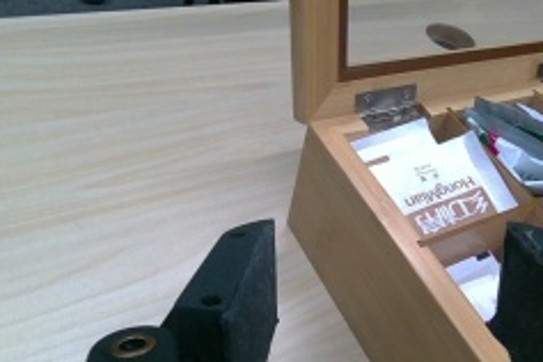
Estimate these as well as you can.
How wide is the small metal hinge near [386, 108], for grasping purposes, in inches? The small metal hinge near [386, 108]: about 0.7 inches.
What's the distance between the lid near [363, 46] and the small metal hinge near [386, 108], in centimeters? approx 3.2 centimeters
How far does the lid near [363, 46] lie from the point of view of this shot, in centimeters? It's about 24.8 centimeters away.
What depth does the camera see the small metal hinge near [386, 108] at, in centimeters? I'd say 25.2 centimeters.
